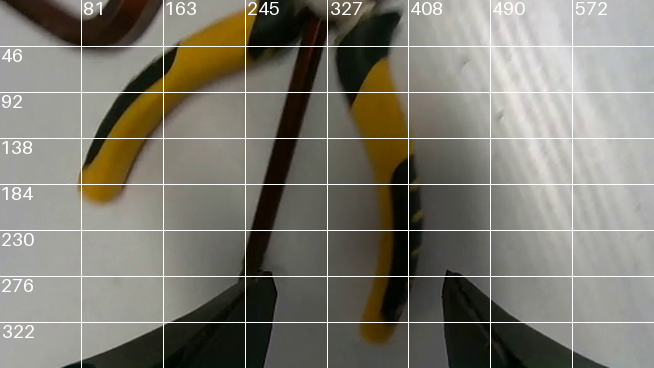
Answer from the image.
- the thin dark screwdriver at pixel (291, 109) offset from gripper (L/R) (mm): left by 20
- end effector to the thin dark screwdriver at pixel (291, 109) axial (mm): 38
